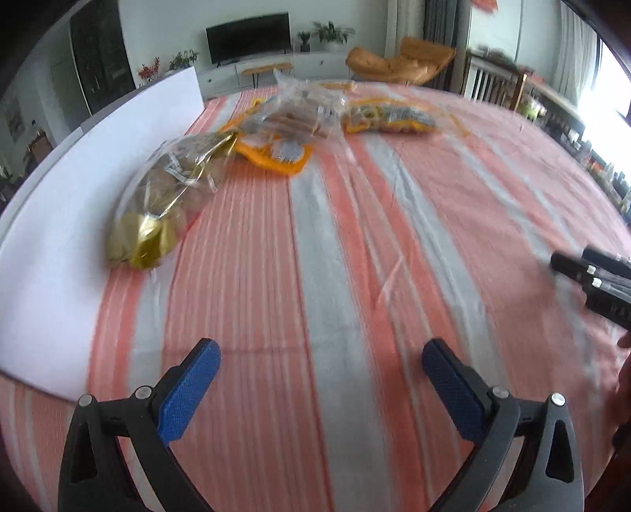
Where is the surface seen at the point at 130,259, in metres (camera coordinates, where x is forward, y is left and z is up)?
(0.116, 0.114, 0.007)

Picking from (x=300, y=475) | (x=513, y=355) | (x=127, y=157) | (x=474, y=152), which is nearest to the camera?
(x=300, y=475)

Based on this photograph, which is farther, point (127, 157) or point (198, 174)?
point (127, 157)

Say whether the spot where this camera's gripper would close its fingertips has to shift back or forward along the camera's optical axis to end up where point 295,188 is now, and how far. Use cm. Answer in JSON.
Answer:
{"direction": "forward", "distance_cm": 5.0}

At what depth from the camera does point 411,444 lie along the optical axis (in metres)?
0.083

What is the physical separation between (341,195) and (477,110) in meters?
0.467

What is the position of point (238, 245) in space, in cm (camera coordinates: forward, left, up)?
(15.0, 5.1, 1.7)

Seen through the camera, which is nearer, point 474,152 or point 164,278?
point 164,278

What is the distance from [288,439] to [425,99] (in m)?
0.519

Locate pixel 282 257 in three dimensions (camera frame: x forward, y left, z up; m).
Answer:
(0.143, 0.021, 0.008)

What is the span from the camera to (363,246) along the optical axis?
0.146 metres

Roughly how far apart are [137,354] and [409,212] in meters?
0.203

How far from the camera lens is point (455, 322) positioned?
0.115m

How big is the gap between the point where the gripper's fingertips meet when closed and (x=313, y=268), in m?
0.037

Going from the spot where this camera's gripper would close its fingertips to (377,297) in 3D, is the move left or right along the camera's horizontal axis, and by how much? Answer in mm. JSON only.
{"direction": "right", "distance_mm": 31}

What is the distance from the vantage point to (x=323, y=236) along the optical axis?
151mm

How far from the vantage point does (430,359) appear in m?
0.097

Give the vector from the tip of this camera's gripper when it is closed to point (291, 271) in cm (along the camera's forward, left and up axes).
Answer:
(0.6, 1.5, 3.4)

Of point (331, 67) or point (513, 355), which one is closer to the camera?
point (513, 355)

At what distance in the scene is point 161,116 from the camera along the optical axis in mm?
208

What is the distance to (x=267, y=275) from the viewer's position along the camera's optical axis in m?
0.136

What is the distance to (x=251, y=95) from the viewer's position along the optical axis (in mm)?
359

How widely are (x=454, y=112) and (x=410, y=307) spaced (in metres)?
0.407

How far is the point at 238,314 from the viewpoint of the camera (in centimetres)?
12.3

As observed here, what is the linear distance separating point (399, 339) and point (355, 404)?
0.039m

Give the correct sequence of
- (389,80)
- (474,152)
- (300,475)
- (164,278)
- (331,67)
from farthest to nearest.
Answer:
(331,67) > (389,80) > (474,152) > (164,278) > (300,475)

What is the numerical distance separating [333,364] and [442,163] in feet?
0.706
